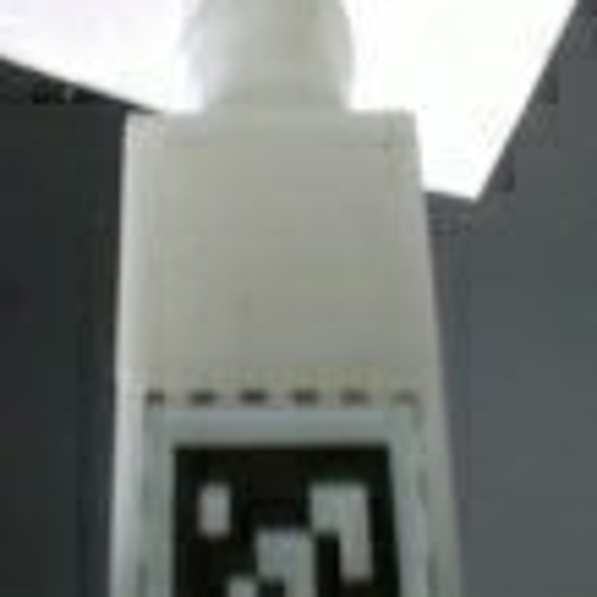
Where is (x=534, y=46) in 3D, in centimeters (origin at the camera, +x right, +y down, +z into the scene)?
(4.0, -2.4, 15.1)

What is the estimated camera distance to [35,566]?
286 millimetres

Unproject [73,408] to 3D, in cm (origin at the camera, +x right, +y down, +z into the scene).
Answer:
(-6.5, 1.8, 24.4)

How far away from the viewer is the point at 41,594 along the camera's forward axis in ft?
0.967

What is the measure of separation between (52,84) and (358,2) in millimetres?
78

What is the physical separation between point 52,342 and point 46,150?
4.3cm

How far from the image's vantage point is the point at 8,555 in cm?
28.1

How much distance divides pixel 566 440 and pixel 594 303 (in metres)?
0.038

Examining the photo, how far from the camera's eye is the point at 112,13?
141 mm

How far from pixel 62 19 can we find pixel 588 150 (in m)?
0.125

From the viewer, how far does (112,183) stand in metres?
0.203

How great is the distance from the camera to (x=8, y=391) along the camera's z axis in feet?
0.782

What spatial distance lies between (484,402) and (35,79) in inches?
5.36

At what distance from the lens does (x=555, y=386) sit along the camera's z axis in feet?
0.824

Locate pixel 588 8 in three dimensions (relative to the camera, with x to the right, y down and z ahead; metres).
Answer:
(0.060, -0.034, 0.188)

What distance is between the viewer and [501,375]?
0.810ft

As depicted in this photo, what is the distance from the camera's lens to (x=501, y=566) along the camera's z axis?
0.981ft
